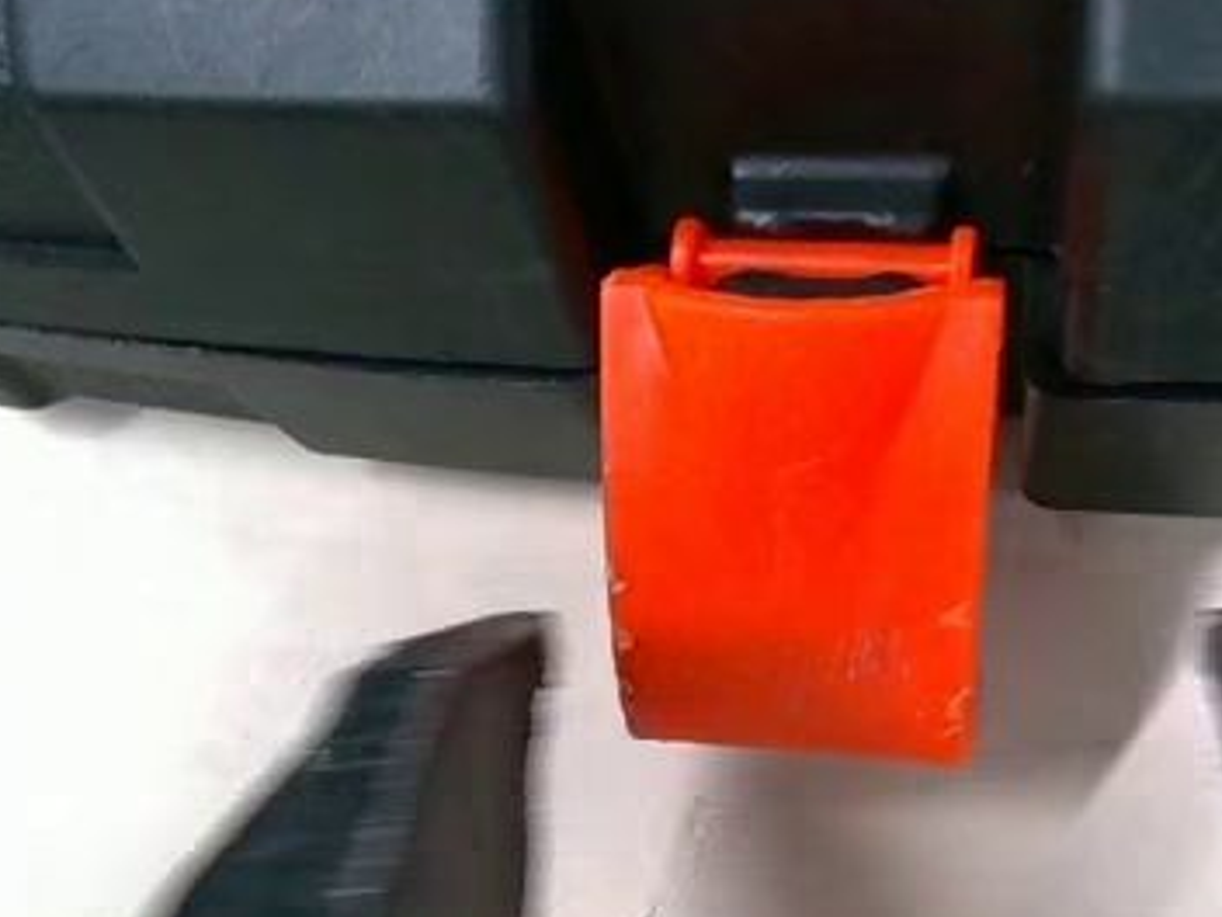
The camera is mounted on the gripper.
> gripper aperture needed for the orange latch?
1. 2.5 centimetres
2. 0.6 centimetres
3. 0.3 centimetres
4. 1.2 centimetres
1. 2.5 centimetres
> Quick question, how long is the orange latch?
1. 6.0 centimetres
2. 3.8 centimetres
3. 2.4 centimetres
2. 3.8 centimetres
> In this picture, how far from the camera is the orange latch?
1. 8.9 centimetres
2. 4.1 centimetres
1. 8.9 centimetres
